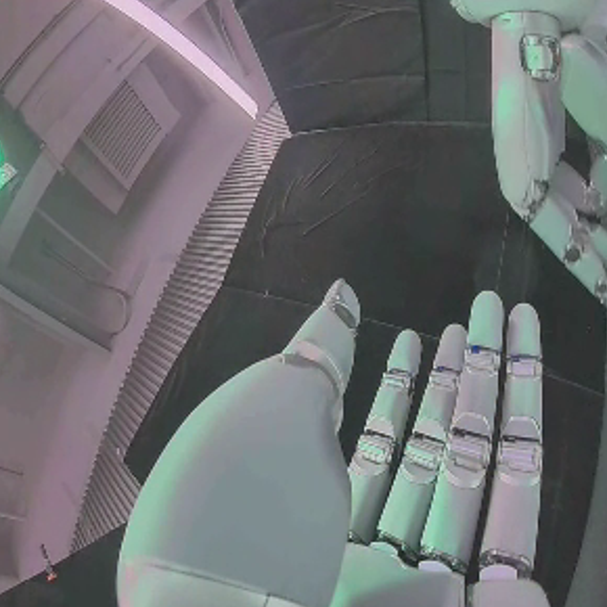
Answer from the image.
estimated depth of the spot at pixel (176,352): 1.26 m
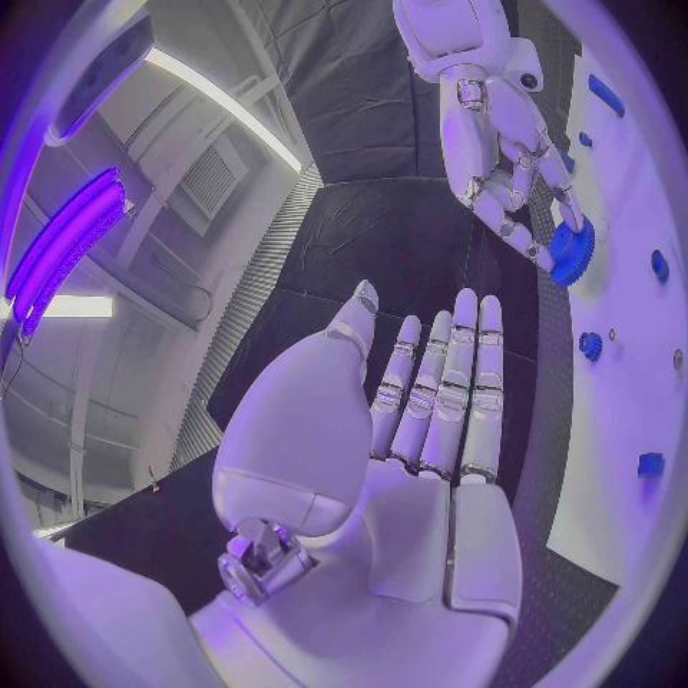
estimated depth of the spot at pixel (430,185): 0.97 m
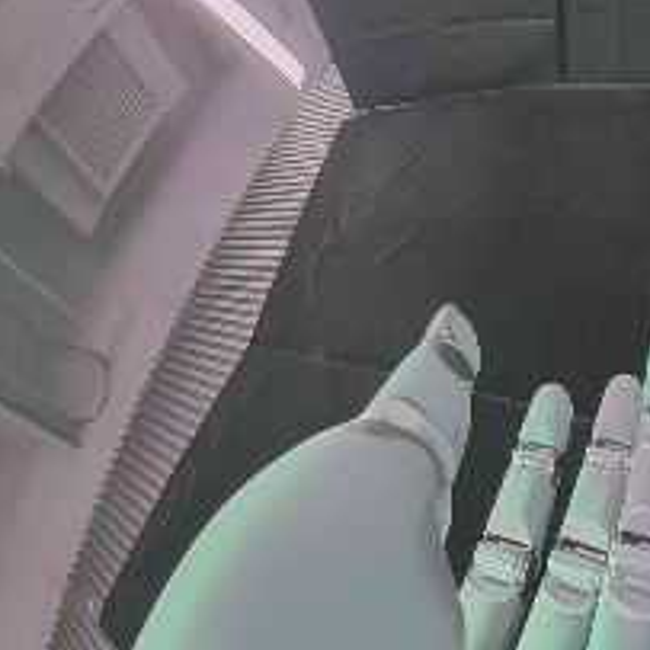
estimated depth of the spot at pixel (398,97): 1.43 m
